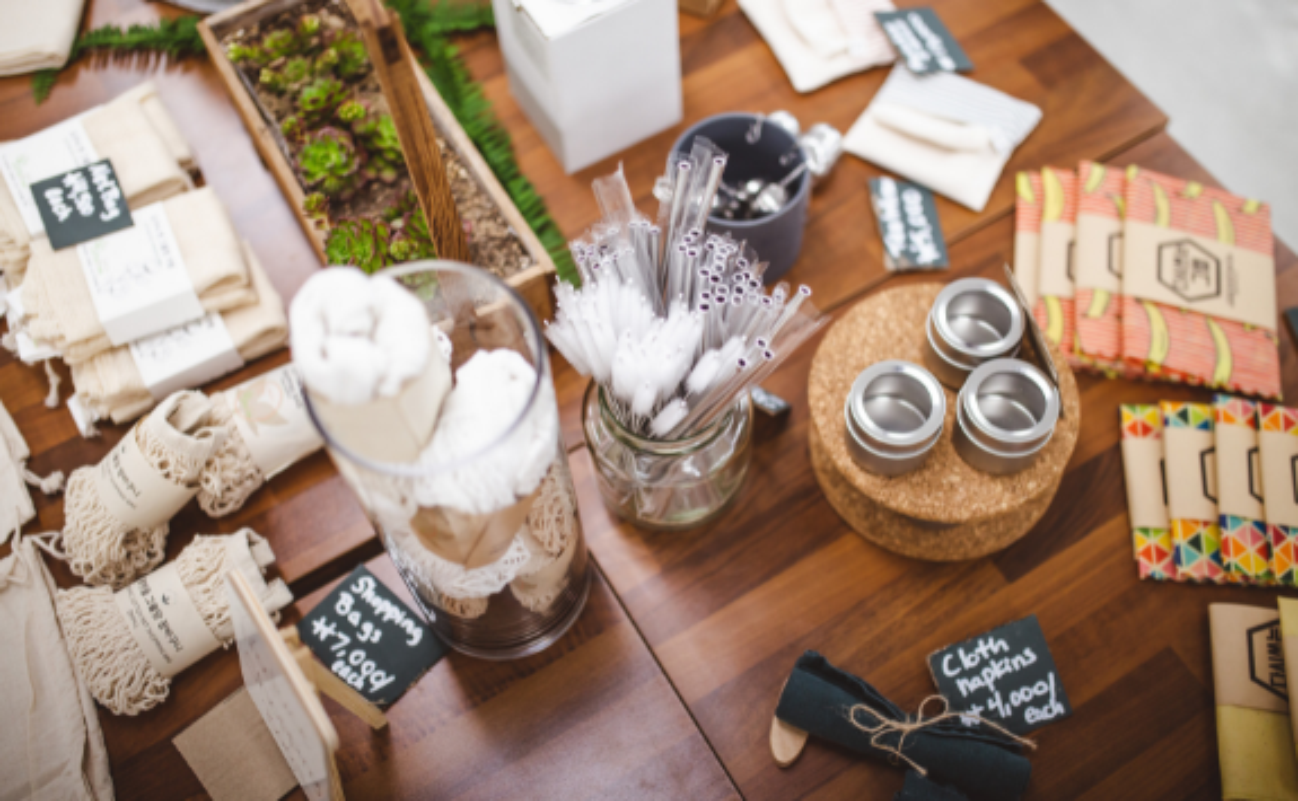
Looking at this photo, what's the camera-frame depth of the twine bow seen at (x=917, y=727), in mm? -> 688 mm
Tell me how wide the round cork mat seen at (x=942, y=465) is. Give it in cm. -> 19.8 cm
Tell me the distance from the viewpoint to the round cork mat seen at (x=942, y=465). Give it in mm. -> 730 mm
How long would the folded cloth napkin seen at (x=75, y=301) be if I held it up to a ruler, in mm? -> 177 mm
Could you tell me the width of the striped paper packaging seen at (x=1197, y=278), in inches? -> 4.9 in
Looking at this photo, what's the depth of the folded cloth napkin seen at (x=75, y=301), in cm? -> 81.4 cm
